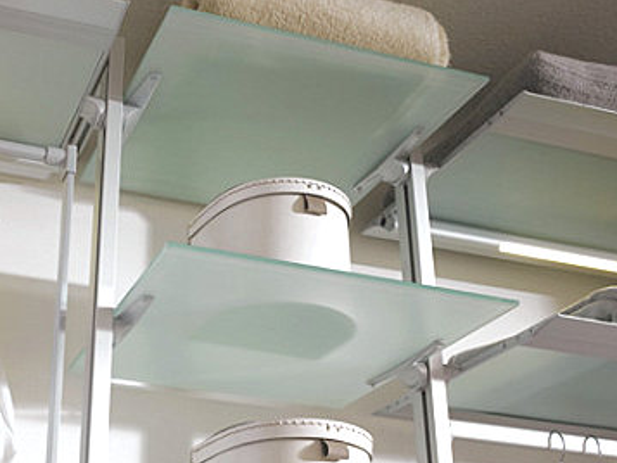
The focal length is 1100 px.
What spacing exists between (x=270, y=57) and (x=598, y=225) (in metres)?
0.69

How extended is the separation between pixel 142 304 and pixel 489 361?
19.4 inches

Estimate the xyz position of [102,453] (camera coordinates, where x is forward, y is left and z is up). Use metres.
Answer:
(1.09, 0.21, -0.22)

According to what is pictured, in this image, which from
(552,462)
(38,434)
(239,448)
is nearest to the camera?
(239,448)

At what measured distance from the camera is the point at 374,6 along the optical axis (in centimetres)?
144

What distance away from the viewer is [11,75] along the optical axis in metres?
1.36

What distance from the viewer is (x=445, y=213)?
1727mm

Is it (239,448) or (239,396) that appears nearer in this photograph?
(239,448)

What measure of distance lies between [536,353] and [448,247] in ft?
1.10

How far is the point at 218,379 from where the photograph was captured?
144cm

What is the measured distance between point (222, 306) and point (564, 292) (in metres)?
0.81

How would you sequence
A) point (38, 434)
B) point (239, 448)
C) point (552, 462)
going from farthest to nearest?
1. point (552, 462)
2. point (38, 434)
3. point (239, 448)

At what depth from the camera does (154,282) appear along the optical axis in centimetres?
118

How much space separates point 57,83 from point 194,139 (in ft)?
0.68

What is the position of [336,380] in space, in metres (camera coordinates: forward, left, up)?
(1.45, -0.04, -0.20)

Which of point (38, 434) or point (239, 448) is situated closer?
point (239, 448)

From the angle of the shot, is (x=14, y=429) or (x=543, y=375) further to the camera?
(x=543, y=375)

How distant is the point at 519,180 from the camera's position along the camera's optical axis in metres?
1.65

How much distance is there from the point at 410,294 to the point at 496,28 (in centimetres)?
55

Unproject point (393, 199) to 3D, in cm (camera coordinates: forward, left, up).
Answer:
(170, -13, 5)

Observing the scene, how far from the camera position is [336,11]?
1.41 m

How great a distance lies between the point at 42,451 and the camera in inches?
53.8

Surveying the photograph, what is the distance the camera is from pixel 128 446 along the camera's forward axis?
143cm
